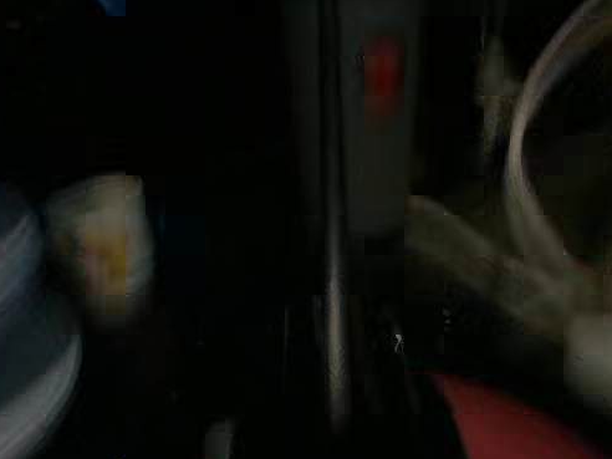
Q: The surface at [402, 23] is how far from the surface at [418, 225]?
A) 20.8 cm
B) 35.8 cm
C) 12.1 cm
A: A)
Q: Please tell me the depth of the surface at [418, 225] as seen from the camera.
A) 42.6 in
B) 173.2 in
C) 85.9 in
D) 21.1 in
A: D)
